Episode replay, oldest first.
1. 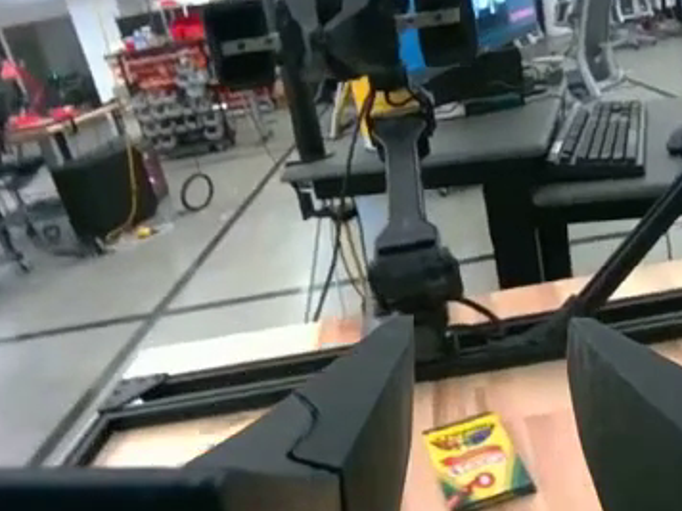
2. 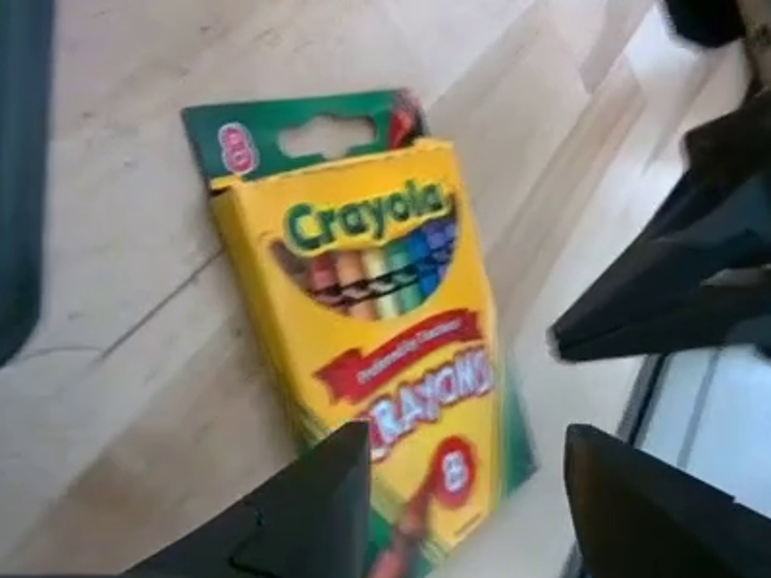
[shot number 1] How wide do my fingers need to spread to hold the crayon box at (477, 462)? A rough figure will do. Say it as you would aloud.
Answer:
seven centimetres
